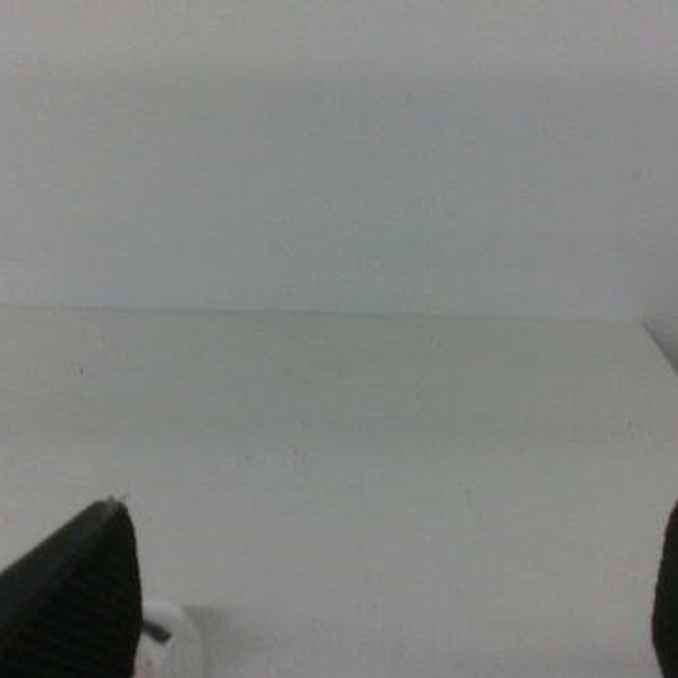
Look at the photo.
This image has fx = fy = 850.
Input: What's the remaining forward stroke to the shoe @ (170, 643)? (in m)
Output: Roughly 0.174 m.
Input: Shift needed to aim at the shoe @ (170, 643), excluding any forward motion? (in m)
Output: 0.080 m left; 0.159 m down.
